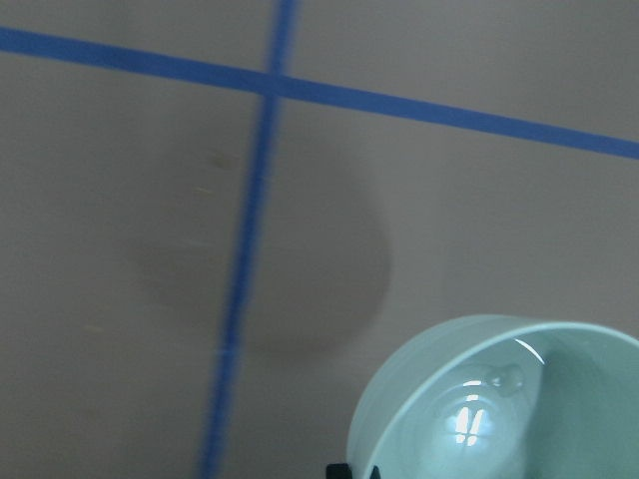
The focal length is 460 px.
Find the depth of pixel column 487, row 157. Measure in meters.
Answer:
approx. 0.258m
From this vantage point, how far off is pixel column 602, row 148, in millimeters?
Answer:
approx. 274mm
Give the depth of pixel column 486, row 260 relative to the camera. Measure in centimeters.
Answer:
approx. 27.0cm
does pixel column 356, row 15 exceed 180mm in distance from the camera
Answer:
yes
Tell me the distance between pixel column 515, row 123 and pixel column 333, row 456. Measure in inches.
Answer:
approx. 8.5in
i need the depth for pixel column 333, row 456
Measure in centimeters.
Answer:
approx. 26.8cm
